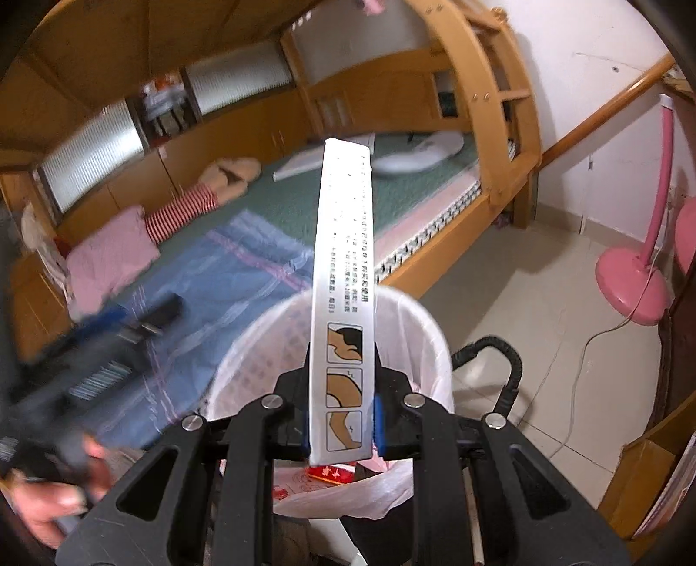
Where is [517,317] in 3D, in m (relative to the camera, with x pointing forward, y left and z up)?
(0.678, -0.514, -0.106)

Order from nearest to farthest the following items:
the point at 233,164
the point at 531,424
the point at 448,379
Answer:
the point at 448,379 → the point at 531,424 → the point at 233,164

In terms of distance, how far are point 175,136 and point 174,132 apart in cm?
14.5

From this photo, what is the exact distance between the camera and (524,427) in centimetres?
44.5

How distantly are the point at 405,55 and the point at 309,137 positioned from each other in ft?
3.40

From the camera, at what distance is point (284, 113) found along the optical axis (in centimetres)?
156.8

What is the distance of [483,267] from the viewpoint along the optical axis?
871 mm

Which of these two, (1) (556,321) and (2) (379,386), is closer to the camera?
(2) (379,386)

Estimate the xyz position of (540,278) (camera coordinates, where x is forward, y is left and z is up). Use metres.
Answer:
(0.750, -0.672, 0.010)

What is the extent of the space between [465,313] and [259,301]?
23.24 inches

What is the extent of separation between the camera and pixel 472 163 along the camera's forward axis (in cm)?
70.6

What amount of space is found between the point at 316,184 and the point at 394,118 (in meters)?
0.66

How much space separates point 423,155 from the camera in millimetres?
739

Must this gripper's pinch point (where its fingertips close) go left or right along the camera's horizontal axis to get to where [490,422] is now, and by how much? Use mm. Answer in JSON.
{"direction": "right", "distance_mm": 42}

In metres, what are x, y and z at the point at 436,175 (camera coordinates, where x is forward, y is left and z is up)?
(0.694, -0.258, 0.303)

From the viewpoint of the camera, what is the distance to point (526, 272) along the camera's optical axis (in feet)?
2.59

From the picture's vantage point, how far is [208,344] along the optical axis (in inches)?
16.72

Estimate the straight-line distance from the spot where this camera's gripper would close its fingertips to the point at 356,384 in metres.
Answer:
0.05

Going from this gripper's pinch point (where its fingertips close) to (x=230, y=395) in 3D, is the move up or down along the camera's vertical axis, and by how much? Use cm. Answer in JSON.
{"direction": "down", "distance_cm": 10.9}

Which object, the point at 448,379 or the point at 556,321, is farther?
the point at 556,321

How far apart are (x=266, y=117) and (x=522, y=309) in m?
1.80

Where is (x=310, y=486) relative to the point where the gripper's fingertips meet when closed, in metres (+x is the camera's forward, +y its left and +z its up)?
(0.108, 0.041, -0.197)

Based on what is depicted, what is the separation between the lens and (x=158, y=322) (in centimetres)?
12.2

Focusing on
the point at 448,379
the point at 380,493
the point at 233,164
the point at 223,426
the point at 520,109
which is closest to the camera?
the point at 223,426

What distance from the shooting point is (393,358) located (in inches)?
13.83

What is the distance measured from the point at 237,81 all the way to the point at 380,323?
1856mm

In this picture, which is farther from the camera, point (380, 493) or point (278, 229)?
point (278, 229)
